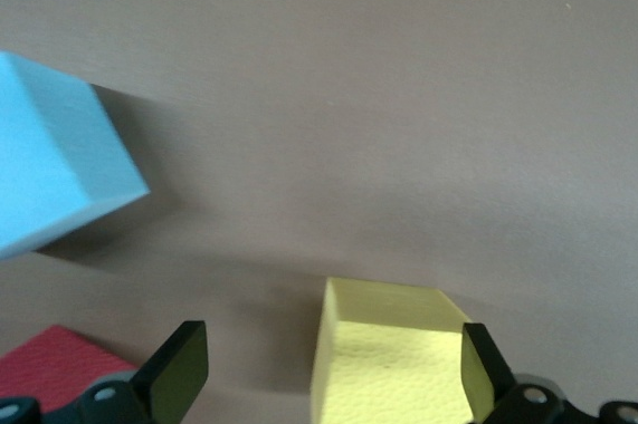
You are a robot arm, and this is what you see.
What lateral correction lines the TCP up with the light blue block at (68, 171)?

Left: 9.0 cm

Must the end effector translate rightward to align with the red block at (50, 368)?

No

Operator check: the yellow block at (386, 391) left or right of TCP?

Right

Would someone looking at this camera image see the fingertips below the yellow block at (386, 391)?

No

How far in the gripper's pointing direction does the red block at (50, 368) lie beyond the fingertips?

1.4 cm

